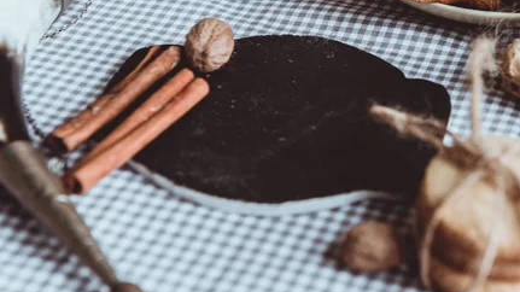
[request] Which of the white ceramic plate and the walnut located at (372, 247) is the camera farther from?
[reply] Of the white ceramic plate and the walnut located at (372, 247), the one farther from the camera is the white ceramic plate.
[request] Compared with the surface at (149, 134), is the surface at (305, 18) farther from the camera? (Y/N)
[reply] Y.
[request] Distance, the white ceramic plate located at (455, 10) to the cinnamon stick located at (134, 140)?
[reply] The 3D distance between the white ceramic plate located at (455, 10) and the cinnamon stick located at (134, 140) comes to 6.5 in.
